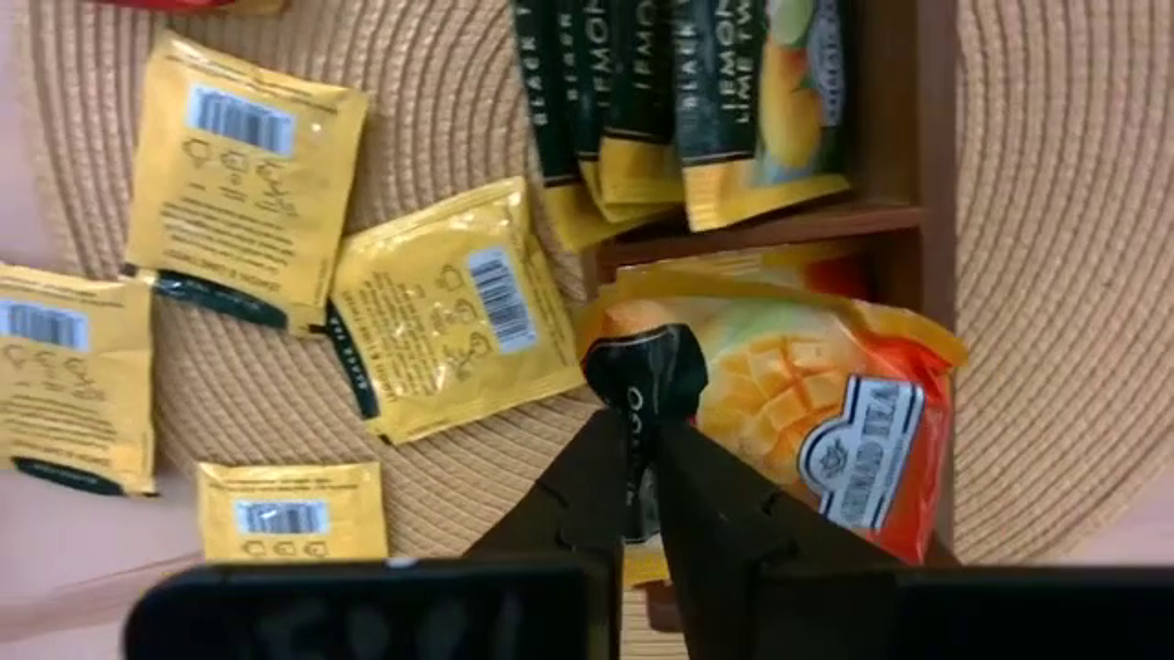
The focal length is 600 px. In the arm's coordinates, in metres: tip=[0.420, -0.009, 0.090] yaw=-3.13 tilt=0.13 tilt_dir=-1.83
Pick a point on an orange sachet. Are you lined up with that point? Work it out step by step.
Orange sachet: at (826, 415)
Where the gripper would land: (617, 344)
Offset right in the picture: about 0.027 m
Offset up in the picture: about 0.010 m (measured parallel to the ground, though from here the point appears below the landing spot)
Picture right, in the arm's axes = (cos(yaw), sin(yaw)) = (cos(-3.13), sin(-3.13)) = (-1.000, -0.012)
Picture up, in the arm's axes = (-sin(yaw), cos(yaw)) = (0.012, -1.000)
Move = offset right * picture right + offset up * picture up = 0.027 * (-1.000, -0.012) + 0.010 * (0.012, -1.000) = (-0.027, -0.010) m
Goal = tip + move = (0.420, -0.009) + (-0.027, -0.010) = (0.393, -0.019) m
Length of the move = sqrt((-0.027)^2 + (-0.010)^2) = 0.029 m
Lined up (within 0.02 m)? 0.029 >= 0.02, so no
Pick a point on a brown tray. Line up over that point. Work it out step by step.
Brown tray: at (936, 200)
Where the gripper would land: (617, 344)
Offset right in the picture: about 0.065 m
Offset up in the picture: about 0.042 m
Picture right, in the arm's axes = (cos(yaw), sin(yaw)) = (cos(-3.13), sin(-3.13)) = (-1.000, -0.012)
Picture up, in the arm's axes = (-sin(yaw), cos(yaw)) = (0.012, -1.000)
Move = offset right * picture right + offset up * picture up = 0.065 * (-1.000, -0.012) + 0.042 * (0.012, -1.000) = (-0.064, -0.043) m
Goal = tip + move = (0.420, -0.009) + (-0.064, -0.043) = (0.356, -0.052) m
Length of the move = sqrt((-0.064)^2 + (-0.043)^2) = 0.077 m
Lined up before moving (within 0.02 m)? 0.077 >= 0.02, so no
